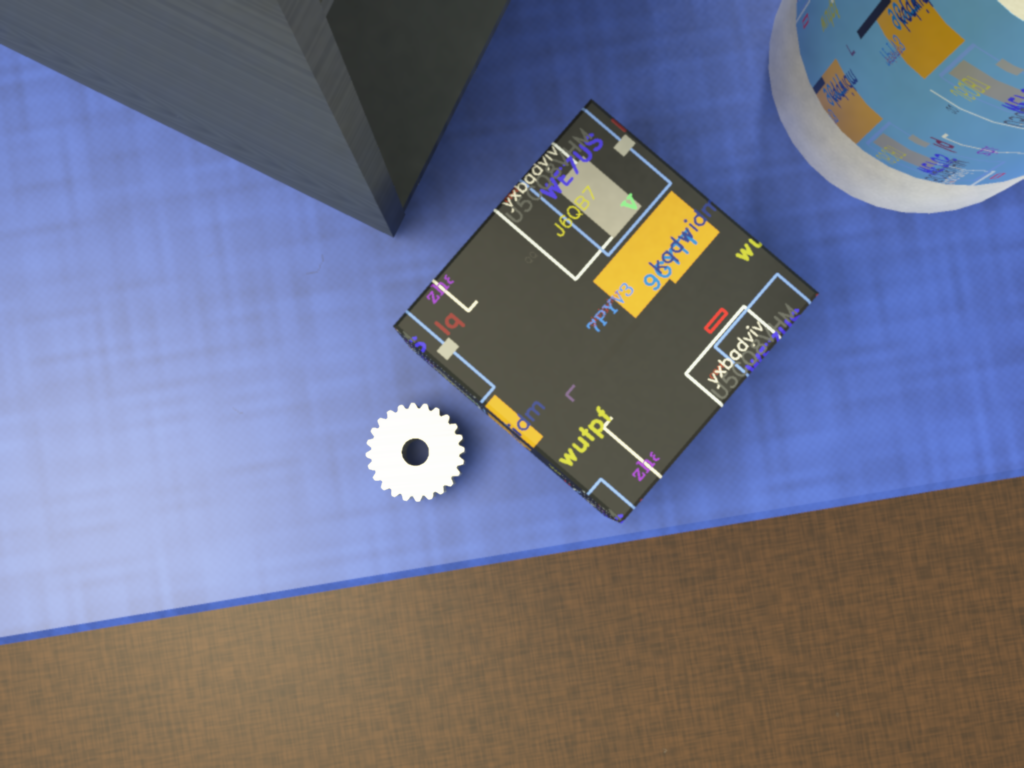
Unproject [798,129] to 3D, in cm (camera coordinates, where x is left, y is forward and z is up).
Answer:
(-6.9, 39.9, 6.2)

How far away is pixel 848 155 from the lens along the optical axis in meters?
0.381

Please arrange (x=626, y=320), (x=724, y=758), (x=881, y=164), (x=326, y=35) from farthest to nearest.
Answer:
(x=724, y=758)
(x=881, y=164)
(x=626, y=320)
(x=326, y=35)

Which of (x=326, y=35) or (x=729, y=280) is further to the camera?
(x=729, y=280)

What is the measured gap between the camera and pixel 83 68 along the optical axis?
0.376 meters

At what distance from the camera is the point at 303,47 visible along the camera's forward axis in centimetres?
22.8

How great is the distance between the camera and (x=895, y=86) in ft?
1.060

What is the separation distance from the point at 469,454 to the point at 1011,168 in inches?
5.66

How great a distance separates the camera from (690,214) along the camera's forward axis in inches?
13.61

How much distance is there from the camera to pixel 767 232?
0.409 meters

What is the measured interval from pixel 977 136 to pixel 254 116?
0.141 meters

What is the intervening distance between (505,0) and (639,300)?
0.335 feet

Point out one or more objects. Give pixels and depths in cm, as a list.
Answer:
- box (604, 312): 34.5 cm

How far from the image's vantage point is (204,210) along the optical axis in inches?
16.12

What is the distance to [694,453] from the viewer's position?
406 mm

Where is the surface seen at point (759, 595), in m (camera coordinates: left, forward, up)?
(-0.179, 1.196, -0.153)

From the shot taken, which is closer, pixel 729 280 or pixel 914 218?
pixel 729 280

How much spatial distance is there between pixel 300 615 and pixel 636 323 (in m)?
0.888
